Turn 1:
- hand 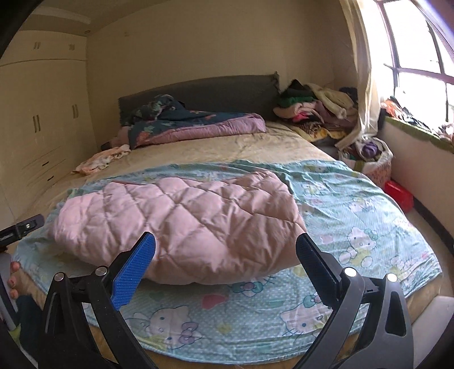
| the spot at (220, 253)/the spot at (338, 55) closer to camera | the spot at (220, 253) |
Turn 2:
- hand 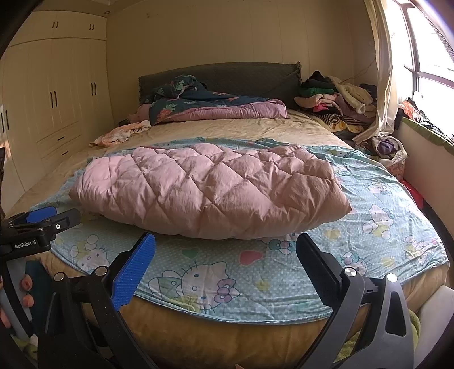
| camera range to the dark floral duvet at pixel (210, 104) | 1362 millimetres |
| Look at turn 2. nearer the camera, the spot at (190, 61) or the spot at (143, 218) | the spot at (143, 218) |
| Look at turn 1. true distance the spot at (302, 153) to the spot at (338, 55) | 2085 millimetres |
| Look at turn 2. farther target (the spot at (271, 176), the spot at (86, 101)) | the spot at (86, 101) |
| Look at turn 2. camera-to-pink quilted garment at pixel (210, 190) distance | 267 millimetres |
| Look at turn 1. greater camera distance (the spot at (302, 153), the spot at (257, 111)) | the spot at (257, 111) |
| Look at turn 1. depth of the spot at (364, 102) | 1123 millimetres |
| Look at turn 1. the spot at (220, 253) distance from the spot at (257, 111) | 2027 millimetres |
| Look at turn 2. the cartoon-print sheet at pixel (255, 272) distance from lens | 234 millimetres |
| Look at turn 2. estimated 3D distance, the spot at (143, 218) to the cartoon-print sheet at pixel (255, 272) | 199 millimetres |
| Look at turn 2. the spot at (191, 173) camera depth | 299 millimetres |
